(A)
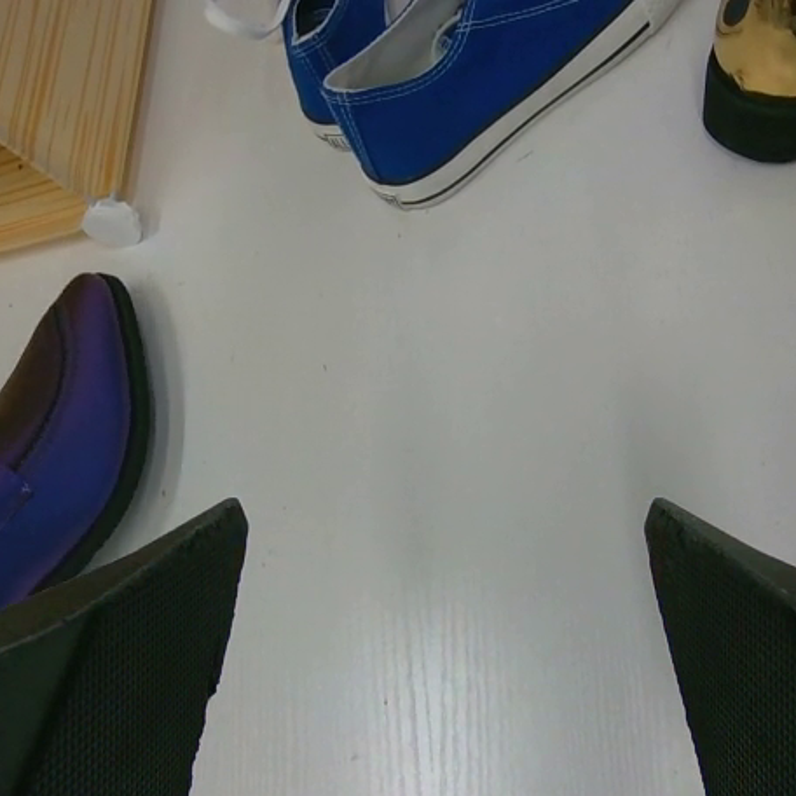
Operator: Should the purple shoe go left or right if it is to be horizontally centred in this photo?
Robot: right
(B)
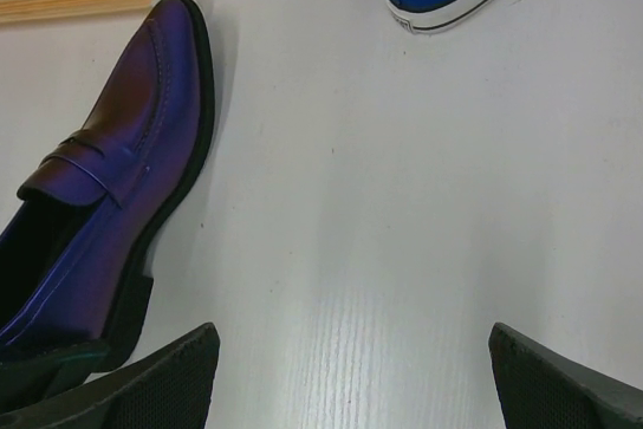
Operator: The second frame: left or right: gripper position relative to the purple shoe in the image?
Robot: right
